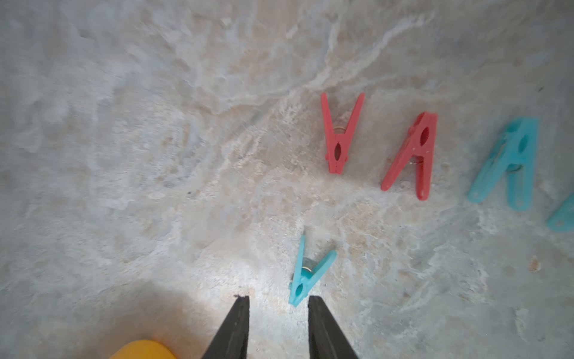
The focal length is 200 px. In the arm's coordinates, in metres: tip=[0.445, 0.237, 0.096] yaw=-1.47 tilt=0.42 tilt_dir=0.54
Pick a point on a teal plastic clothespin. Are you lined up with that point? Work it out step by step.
Teal plastic clothespin: pixel (305, 277)
Where the gripper would land: (297, 244)
Offset right in the image ≈ 0.008 m
Offset up in the image ≈ -0.022 m
Image right, in the arm's axes = (cos(yaw), sin(yaw)) = (cos(-1.47), sin(-1.47)) = (0.101, -0.995)
Image up, in the arm's axes = (-sin(yaw), cos(yaw)) = (0.995, 0.101)
Move = offset right · image right + offset up · image up = 0.008 · (0.101, -0.995) + (-0.022) · (0.995, 0.101) = (-0.021, -0.010) m
Target = tip + move = (0.445, 0.237) + (-0.021, -0.010) = (0.424, 0.227) m
Length of the move = √((-0.021)² + (-0.010)²) = 0.023 m
Lined up (within 0.02 m)? 0.023 ≥ 0.02, so no
